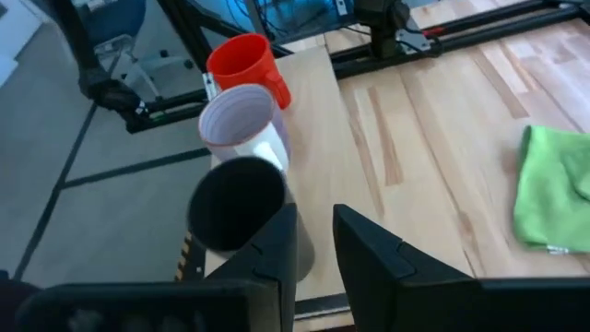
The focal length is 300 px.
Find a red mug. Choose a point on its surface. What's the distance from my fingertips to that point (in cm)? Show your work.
Where the fingertips would meet: pixel (323, 216), depth ≈ 10.9 cm
Red mug: pixel (241, 61), depth ≈ 41.5 cm
Ahead = object depth - fingertip depth = 41.5 - 10.9 = 30.6 cm
Right of the fingertips ≈ -8.4 cm
Down from the fingertips ≈ -16.3 cm
Distance = √(ahead² + right² + down²) = √(30.6² + (-8.4)² + (-16.3)²) = 35.7 cm
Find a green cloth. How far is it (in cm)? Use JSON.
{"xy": [551, 206], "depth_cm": 39.5}
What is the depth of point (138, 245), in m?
1.584
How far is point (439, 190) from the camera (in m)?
0.462
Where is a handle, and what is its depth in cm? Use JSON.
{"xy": [275, 82], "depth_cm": 38.2}
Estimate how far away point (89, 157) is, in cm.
214.7
